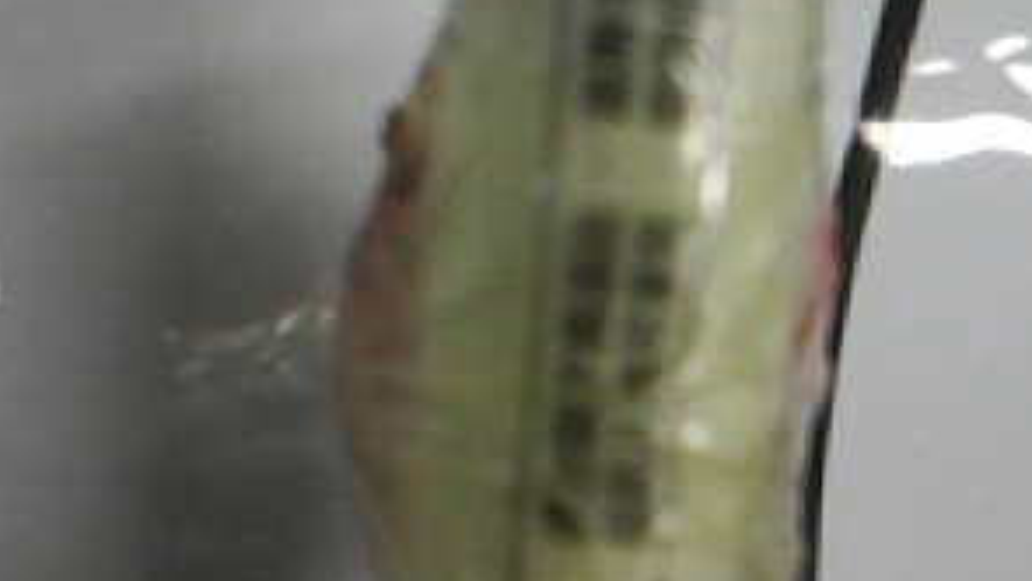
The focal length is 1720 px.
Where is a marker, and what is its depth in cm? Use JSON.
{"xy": [610, 211], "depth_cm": 6.1}
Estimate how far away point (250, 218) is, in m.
0.112
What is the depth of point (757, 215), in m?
0.063
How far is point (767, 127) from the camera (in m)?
0.062
